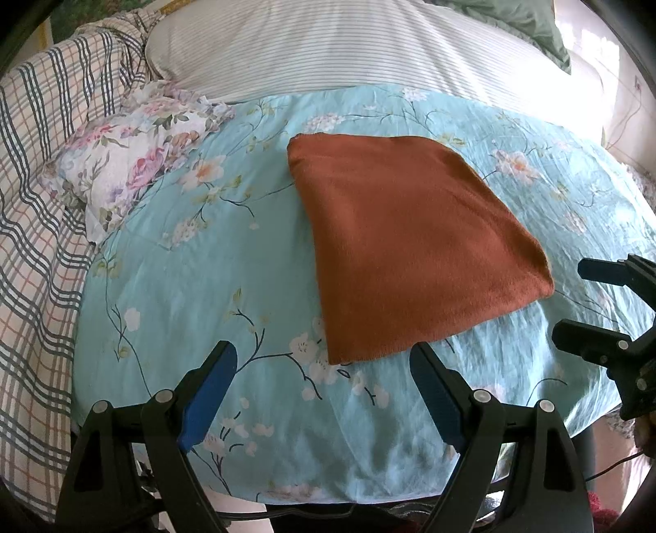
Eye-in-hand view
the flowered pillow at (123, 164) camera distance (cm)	31.8
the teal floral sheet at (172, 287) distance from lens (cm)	24.3
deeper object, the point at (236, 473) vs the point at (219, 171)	point at (219, 171)
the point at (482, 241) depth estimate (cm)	20.2
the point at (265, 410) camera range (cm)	16.8
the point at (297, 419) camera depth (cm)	16.3
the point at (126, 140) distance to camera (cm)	31.5
